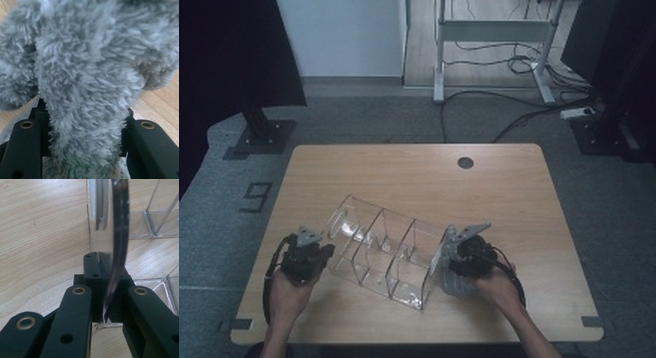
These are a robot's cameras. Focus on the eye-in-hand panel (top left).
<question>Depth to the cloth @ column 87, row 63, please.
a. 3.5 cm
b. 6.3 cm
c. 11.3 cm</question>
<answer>b</answer>
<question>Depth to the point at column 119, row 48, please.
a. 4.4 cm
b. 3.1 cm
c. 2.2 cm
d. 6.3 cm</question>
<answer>d</answer>
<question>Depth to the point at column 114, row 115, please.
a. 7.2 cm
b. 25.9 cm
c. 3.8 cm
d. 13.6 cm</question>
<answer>a</answer>
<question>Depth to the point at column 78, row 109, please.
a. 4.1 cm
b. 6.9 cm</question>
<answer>b</answer>
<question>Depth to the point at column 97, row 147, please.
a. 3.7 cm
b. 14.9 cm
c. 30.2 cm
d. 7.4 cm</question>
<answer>d</answer>
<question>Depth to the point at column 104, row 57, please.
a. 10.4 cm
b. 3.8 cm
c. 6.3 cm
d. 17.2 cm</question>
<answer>c</answer>
